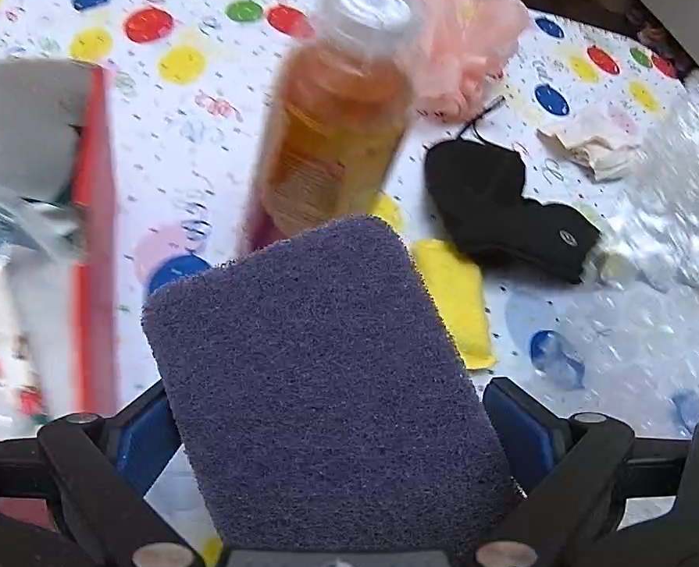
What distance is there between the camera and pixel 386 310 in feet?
0.429

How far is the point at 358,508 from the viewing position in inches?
4.41

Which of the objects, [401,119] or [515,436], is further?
[401,119]

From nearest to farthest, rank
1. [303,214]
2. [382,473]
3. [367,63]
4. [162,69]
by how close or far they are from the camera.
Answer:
[382,473] → [367,63] → [303,214] → [162,69]

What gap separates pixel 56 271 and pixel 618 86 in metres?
0.575

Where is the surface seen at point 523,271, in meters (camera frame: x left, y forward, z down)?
(-0.120, 0.390, -0.007)

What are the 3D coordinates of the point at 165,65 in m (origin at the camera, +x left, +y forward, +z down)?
(0.142, 0.415, -0.168)

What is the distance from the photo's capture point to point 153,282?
321 millimetres

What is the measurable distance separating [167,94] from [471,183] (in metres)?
0.229

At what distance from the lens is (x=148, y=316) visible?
0.427ft

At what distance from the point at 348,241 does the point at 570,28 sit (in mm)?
619

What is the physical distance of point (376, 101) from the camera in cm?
22.6

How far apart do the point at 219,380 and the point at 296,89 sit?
14.4 cm

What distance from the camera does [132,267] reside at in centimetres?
32.2

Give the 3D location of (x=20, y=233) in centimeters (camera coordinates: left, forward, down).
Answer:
(18.4, 29.1, -2.6)

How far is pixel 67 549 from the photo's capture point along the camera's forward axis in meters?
0.057

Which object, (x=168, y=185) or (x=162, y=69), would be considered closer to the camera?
(x=168, y=185)

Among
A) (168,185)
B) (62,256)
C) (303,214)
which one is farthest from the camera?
(168,185)

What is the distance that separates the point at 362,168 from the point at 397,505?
163 mm

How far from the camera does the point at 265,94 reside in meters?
0.424

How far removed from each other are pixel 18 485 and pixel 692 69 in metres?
2.695

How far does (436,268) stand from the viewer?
13.96 inches

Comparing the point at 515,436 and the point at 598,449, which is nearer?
the point at 598,449
